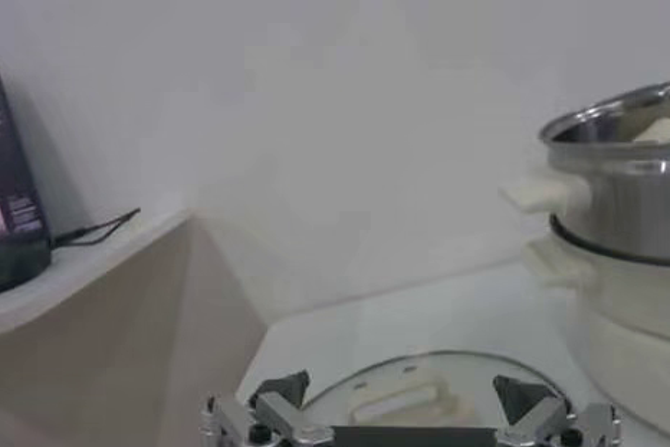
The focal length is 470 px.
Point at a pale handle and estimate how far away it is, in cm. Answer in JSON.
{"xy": [560, 270], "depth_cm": 35.0}
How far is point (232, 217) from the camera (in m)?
0.699
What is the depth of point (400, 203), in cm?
68.0
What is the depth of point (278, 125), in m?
0.650
